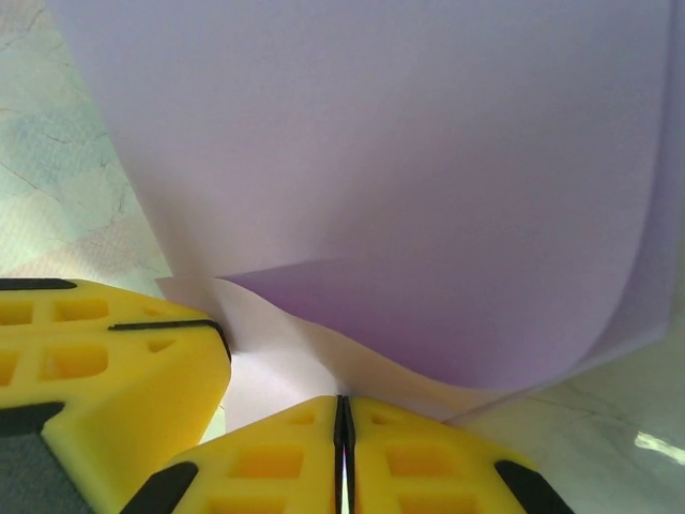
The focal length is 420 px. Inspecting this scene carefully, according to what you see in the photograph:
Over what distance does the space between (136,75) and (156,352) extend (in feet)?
0.18

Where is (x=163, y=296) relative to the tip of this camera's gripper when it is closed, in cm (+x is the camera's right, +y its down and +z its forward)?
(-5.2, -2.4, 2.8)

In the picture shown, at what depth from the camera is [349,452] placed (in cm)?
7.3

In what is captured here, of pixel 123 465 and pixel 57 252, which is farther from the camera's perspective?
pixel 57 252

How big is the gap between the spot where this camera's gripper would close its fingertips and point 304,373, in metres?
0.01

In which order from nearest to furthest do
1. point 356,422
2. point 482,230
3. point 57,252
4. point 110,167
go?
point 482,230
point 356,422
point 110,167
point 57,252

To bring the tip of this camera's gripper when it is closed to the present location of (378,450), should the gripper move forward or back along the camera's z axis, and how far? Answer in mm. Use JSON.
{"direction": "back", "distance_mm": 26}

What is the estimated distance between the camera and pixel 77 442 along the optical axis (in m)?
0.06

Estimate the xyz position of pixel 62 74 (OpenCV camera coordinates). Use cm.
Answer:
(-6.2, -4.1, 9.4)

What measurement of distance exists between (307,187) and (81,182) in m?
0.08

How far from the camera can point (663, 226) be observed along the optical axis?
44mm

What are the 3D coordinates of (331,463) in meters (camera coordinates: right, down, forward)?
(-0.001, 0.031, 0.064)

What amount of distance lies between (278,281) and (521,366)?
4.7cm

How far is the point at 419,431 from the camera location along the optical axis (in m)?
0.07

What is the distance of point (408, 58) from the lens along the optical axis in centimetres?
5.0

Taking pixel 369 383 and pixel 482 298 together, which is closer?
pixel 482 298

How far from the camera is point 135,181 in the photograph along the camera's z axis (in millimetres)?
99

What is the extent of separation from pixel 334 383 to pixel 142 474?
4.0 centimetres

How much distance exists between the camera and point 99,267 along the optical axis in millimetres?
138

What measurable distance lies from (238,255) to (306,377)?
33 millimetres

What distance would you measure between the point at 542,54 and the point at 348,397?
0.226 ft

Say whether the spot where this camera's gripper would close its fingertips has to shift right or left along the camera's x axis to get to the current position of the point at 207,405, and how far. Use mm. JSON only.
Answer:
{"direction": "left", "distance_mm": 30}

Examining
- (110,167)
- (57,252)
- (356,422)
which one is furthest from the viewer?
(57,252)

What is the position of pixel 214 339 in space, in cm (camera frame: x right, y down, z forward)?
(-2.7, 1.8, 9.1)

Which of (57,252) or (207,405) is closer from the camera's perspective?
(207,405)

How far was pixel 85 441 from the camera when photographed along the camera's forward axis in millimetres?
62

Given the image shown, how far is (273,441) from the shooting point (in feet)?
0.23
